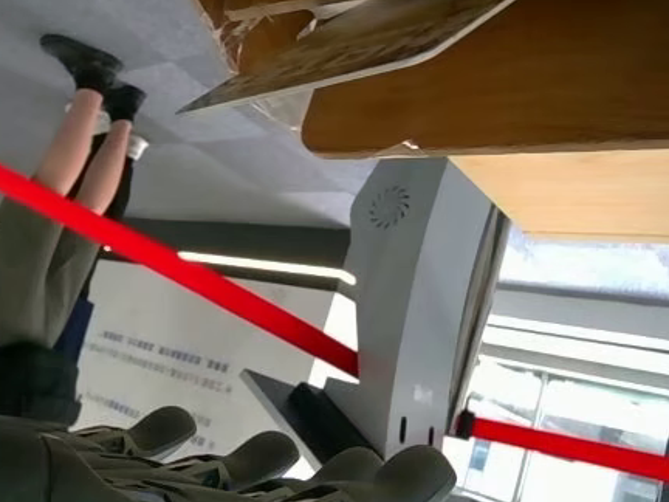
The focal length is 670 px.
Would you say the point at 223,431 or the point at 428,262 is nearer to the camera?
the point at 428,262

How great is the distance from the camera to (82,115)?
90.67 inches

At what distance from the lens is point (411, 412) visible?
1294mm

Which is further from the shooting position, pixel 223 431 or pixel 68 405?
pixel 223 431

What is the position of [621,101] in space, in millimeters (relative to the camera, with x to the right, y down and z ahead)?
(54, -28, 135)

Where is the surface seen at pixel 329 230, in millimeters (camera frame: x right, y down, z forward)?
(-42, -111, 3766)

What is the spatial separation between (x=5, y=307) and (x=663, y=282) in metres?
2.80

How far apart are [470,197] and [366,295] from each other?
0.32 m

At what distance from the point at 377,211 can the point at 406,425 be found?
446mm

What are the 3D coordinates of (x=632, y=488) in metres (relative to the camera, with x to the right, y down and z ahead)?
(1.573, 1.270, 3.635)

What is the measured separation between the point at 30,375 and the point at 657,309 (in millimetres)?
3063

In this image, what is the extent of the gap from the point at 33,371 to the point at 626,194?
203.1cm

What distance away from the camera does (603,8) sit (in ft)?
0.48

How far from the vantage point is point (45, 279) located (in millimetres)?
2238

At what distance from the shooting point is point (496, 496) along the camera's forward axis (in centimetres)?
399.3

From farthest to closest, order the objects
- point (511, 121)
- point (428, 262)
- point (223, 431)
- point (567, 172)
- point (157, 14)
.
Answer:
point (223, 431) > point (157, 14) > point (428, 262) > point (567, 172) > point (511, 121)

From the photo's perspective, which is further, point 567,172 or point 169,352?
point 169,352

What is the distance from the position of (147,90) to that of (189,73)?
0.30 metres

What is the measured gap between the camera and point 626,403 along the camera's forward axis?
383.8 centimetres

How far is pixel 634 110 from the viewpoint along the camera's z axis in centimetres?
13.2

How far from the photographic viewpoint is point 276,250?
3950 millimetres

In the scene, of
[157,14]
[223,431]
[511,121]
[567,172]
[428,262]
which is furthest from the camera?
[223,431]

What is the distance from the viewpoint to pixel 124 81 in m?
2.53
